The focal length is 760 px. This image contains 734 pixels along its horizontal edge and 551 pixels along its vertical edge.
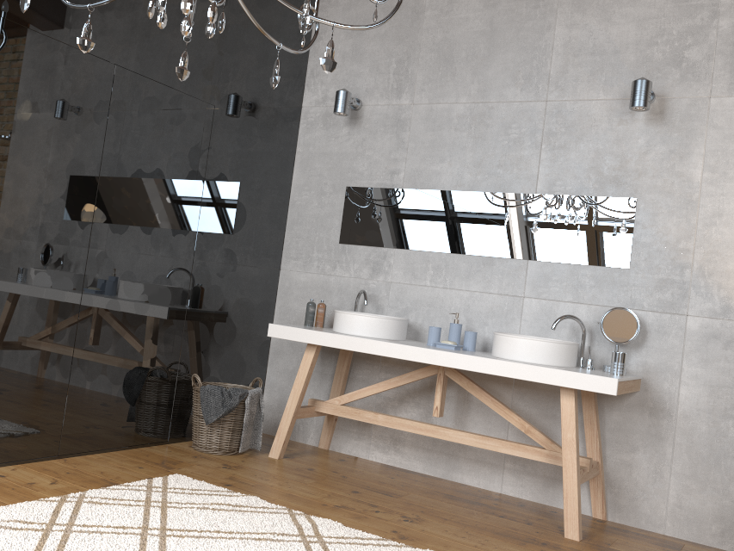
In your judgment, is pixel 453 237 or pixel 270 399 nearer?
pixel 453 237

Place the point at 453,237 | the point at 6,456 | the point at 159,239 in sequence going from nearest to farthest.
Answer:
the point at 6,456, the point at 159,239, the point at 453,237

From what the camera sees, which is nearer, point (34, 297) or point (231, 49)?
point (34, 297)

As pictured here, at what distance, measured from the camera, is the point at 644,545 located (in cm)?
360

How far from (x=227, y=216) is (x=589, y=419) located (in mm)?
2410

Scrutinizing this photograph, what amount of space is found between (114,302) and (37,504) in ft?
4.02

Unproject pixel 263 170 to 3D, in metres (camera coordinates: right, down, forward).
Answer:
(-0.67, -0.69, 4.95)

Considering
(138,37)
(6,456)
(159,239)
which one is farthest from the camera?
(159,239)

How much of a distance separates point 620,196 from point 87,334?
9.45 feet

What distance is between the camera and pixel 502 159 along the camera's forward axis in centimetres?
445

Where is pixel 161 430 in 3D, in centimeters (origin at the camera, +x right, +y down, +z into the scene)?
(-118, 89, 440)

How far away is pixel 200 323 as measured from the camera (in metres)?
4.59

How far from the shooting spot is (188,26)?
2.74m

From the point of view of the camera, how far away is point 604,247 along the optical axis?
161 inches

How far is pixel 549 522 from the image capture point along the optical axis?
380 centimetres

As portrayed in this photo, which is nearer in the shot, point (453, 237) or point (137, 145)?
point (137, 145)

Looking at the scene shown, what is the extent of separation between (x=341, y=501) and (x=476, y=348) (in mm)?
1246

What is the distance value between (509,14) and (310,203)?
1746 millimetres

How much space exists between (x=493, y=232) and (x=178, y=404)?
210cm

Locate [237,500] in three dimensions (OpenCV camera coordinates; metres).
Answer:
(-0.58, 1.00, 3.43)

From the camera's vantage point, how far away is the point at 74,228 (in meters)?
3.76

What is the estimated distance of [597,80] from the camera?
4205 mm

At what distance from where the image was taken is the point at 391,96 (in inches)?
192
